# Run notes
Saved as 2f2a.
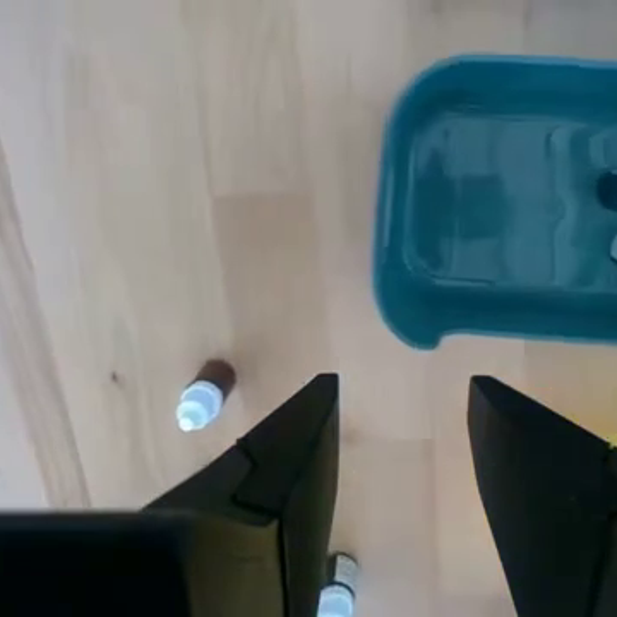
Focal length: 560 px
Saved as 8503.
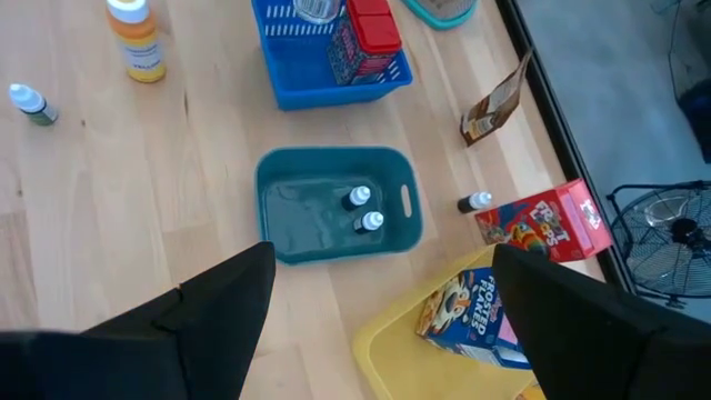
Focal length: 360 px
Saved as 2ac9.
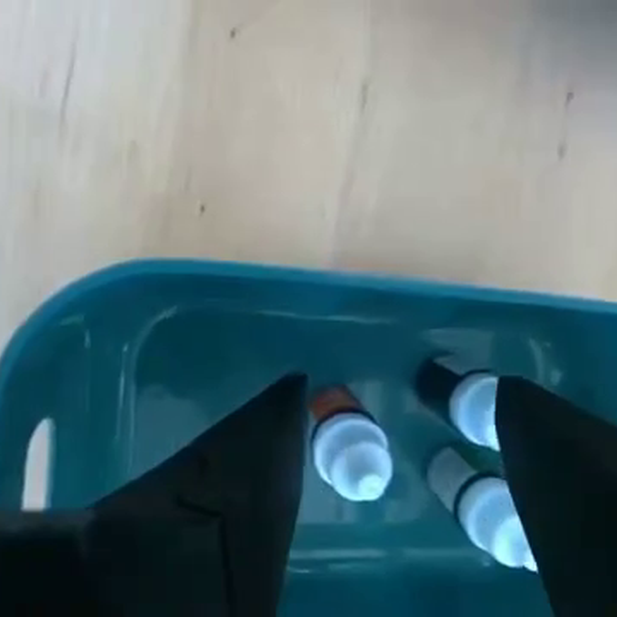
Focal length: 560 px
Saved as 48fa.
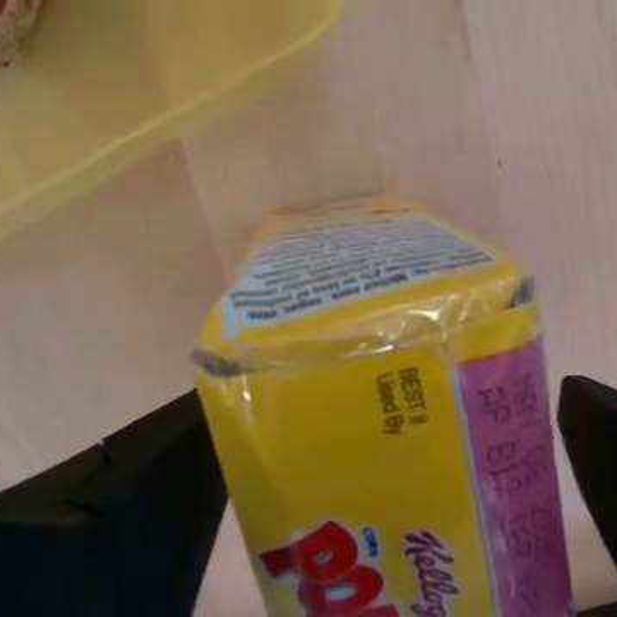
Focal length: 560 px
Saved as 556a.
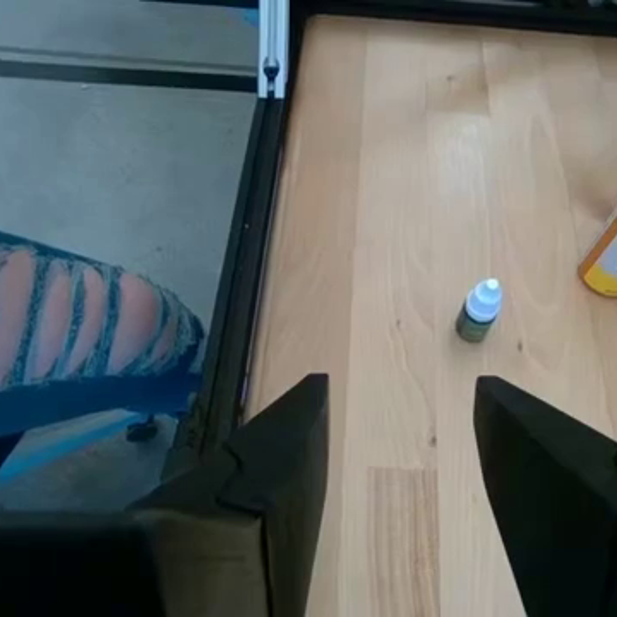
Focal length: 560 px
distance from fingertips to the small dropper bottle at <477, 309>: 7 in
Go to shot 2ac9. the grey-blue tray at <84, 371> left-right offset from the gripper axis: left by 3 in
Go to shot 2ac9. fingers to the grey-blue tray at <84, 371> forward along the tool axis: 1 in
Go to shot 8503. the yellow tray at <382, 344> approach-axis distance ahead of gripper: 8 in
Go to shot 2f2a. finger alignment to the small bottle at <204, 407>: left by 3 in / down by 3 in
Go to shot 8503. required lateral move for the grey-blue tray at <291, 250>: left
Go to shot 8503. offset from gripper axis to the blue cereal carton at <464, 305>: right by 4 in / down by 6 in
